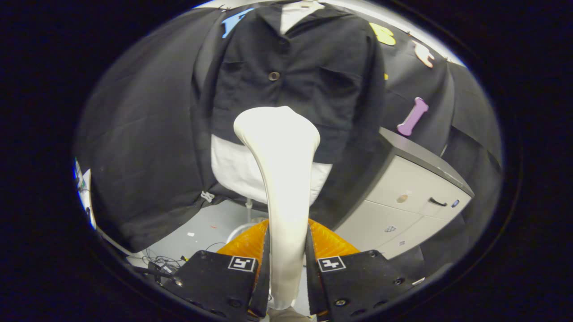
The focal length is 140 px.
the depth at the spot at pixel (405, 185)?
I'd estimate 27.4 centimetres.

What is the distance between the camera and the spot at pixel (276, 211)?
That's 12.2 centimetres.

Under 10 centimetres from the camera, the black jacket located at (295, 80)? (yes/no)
No

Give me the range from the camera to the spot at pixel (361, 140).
Somewhere near 32.2 centimetres.

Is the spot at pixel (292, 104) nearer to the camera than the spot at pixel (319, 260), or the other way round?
That would be the spot at pixel (319, 260).

